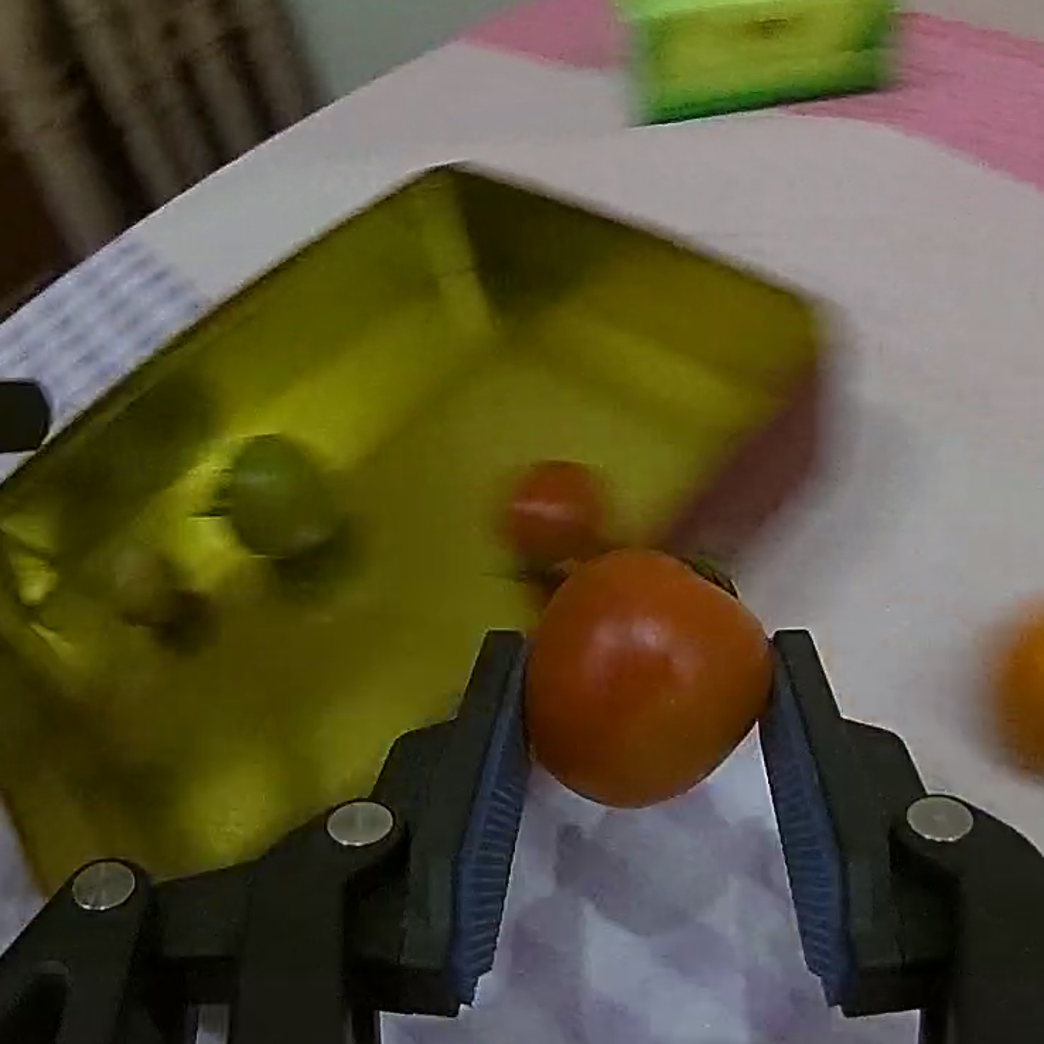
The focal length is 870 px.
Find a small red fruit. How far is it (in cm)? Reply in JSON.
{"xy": [556, 508], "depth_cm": 21.3}
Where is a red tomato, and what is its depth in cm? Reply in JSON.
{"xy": [645, 675], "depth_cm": 10.2}
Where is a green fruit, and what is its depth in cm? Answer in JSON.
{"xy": [280, 494], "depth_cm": 22.7}
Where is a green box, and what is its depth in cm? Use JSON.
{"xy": [758, 45], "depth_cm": 37.6}
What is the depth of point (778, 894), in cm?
16.4
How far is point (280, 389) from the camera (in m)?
0.290
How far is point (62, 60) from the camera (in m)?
0.847
